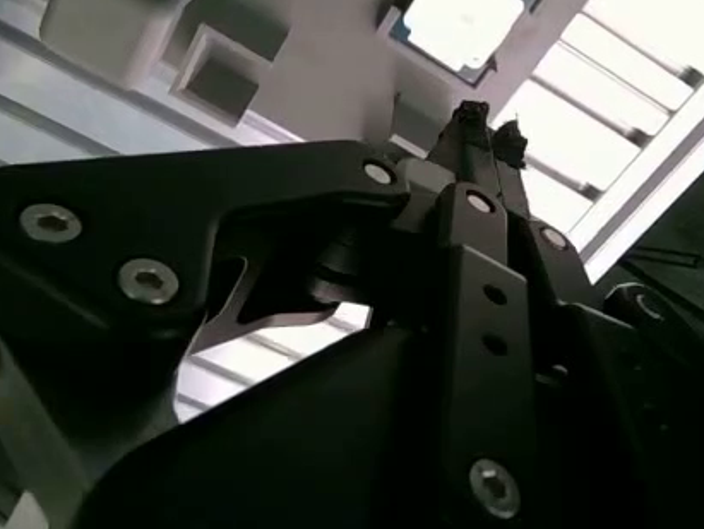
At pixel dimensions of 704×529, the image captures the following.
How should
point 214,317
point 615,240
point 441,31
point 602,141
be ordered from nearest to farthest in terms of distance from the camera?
1. point 214,317
2. point 441,31
3. point 602,141
4. point 615,240

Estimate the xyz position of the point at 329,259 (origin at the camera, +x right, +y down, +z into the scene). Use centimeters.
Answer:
(-0.3, -0.1, 11.2)

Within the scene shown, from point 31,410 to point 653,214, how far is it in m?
0.36

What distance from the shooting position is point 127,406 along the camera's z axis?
76mm

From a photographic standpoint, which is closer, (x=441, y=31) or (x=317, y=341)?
(x=441, y=31)

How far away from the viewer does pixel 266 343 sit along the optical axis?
0.45m

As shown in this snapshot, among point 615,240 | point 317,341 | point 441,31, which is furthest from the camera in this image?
point 317,341

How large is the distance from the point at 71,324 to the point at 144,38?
0.13 meters

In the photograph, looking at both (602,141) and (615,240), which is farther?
(615,240)

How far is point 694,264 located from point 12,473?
140.0 centimetres

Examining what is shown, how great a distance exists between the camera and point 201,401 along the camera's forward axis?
0.49 m

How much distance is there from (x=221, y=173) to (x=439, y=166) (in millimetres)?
54

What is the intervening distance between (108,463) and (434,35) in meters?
0.27

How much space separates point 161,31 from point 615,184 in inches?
10.28

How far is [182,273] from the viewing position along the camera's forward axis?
0.08 meters

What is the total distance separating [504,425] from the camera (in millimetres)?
72

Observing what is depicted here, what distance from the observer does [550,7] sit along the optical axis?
0.29 meters

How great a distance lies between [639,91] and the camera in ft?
1.06

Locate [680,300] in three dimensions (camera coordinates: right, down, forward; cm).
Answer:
(58.6, 6.6, 116.9)

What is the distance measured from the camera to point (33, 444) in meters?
0.07

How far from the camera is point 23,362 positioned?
7.5cm

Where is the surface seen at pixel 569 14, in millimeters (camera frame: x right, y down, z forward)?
(100, -115, 296)

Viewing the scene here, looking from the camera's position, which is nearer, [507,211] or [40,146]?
[507,211]
